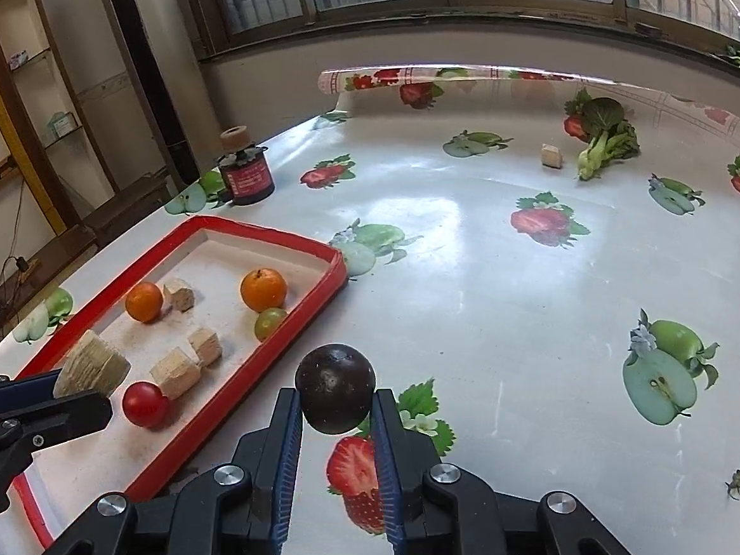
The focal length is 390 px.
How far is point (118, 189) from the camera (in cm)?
183.9
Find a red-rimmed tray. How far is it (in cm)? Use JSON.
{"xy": [207, 250], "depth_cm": 39.4}
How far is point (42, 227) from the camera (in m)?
1.68
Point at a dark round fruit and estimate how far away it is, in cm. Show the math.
Position in the image: (334, 379)
Opposite edges: (325, 345), (349, 430)
Span in the image = √((349 − 325)² + (430 − 345)²) = 88 px
Actual span ≈ 2.8 cm
Depth = focal length × actual span ÷ span in the image = 390 × 2.8 ÷ 88 = 12.4 cm
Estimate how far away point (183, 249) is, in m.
0.40
